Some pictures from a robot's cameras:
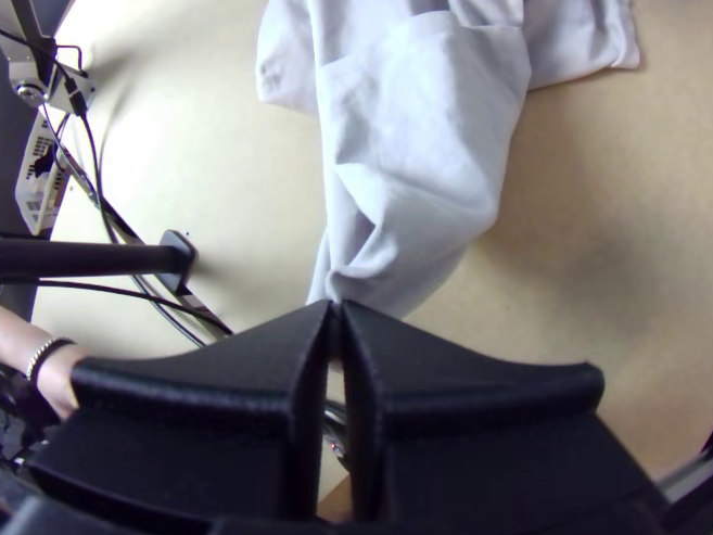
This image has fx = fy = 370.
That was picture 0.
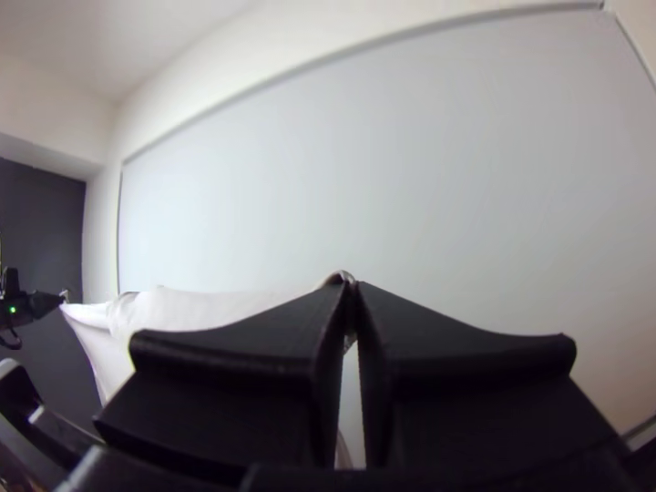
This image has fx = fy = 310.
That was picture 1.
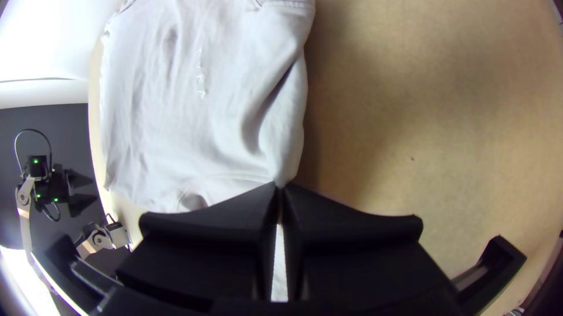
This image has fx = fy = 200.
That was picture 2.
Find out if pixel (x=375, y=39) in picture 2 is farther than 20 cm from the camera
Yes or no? No.
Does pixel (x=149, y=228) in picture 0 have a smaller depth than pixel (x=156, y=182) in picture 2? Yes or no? No.
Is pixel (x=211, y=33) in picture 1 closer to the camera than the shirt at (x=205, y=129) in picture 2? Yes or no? No.
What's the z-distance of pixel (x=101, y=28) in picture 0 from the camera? 39.5 cm.
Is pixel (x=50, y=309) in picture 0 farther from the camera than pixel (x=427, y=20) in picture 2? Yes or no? Yes.
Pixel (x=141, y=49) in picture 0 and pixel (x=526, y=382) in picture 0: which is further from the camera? Pixel (x=141, y=49) in picture 0.
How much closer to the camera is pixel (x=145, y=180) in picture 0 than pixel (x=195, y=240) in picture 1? 52.5 cm.
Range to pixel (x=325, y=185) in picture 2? 15.1 cm.
